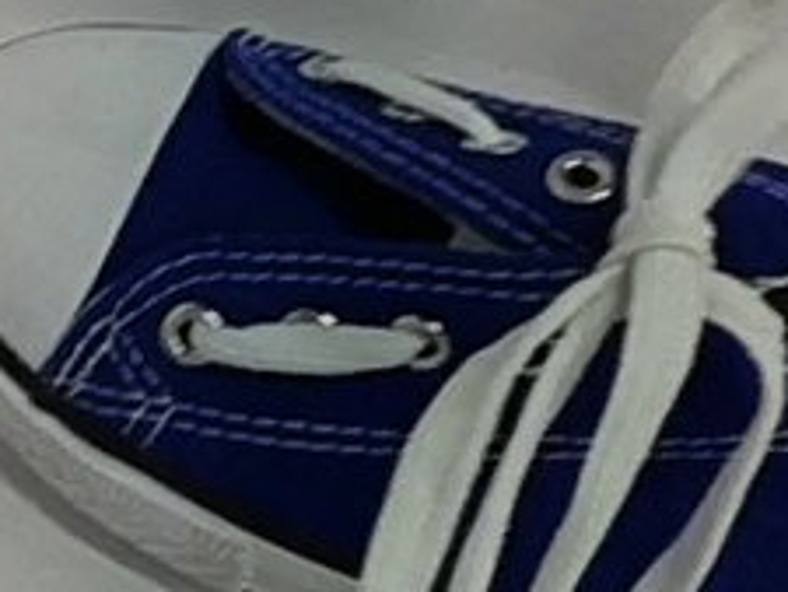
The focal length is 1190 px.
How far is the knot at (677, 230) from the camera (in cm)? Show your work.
True span ≈ 1.3 cm
Endpoints: (614, 228), (712, 232)
Span in pixels = sqrt((712 - 614)^2 + (232 - 228)^2) = 98 px
Depth = focal length * true span / span in pixels = 1190 * 1.3 / 98 = 15.8 cm
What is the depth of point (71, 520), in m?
0.20
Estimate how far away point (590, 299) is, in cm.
14.7
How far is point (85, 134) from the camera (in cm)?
18.9
